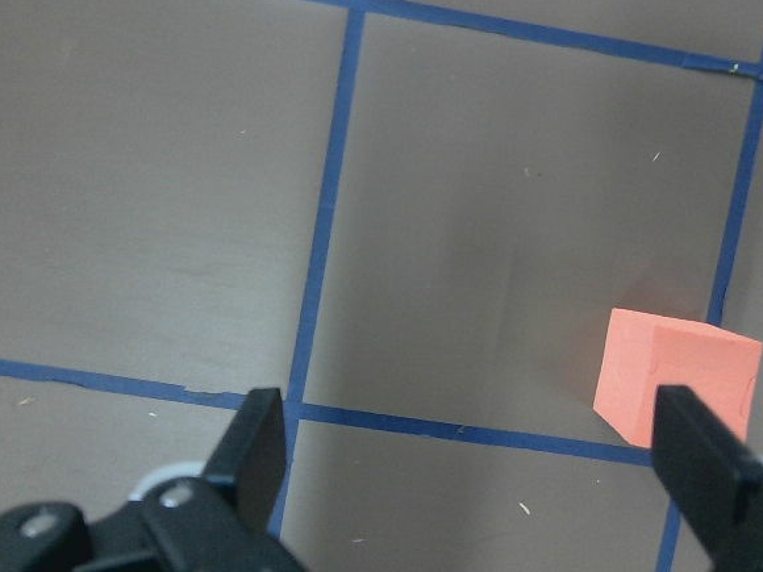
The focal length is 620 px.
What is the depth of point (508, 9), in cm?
35.4
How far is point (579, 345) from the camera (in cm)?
37.0
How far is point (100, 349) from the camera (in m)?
0.357
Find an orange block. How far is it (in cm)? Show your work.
Location: (653, 351)
Edges: (602, 372), (752, 399)
Span in pixels = √((752 − 602)² + (399 − 372)²) = 152 px
Actual span ≈ 7.9 cm
Distance = focal length × actual span / span in pixels = 620 × 7.9 / 152 = 32.2 cm
